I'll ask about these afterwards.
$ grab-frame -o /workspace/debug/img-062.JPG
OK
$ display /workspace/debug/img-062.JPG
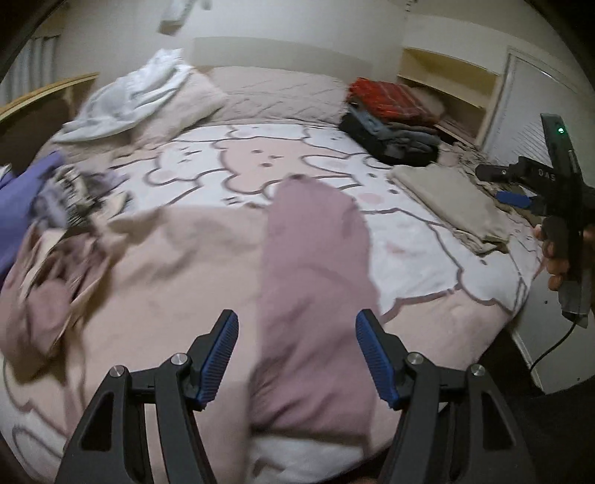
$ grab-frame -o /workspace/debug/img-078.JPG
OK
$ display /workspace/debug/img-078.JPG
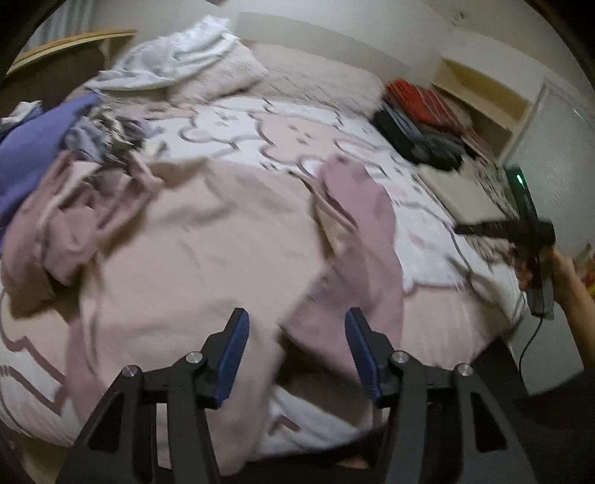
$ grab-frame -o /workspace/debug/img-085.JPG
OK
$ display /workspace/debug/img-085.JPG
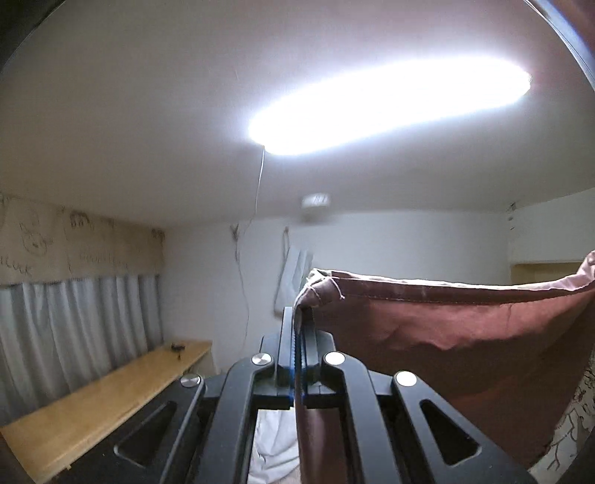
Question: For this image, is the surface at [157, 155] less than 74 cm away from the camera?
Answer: Yes

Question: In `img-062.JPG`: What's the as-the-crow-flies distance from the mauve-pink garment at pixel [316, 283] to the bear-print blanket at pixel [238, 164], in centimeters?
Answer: About 35.5 cm.

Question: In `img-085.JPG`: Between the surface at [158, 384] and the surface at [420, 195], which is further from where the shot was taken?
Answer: It would be the surface at [420, 195].

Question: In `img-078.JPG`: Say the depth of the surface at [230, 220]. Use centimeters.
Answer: The camera is 25.6 cm from the surface at [230, 220].

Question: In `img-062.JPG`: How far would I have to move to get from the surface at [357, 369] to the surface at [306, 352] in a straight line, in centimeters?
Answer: It's about 5.5 cm.

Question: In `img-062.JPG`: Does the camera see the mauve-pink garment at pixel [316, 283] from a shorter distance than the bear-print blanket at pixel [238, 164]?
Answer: Yes

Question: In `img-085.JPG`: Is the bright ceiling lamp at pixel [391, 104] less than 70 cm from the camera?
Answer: Yes

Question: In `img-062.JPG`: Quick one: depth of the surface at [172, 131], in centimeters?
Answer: The surface at [172, 131] sits about 55.6 cm away.

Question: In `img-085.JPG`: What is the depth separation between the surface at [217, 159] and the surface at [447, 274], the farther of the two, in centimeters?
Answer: Looks like 60.6 cm.

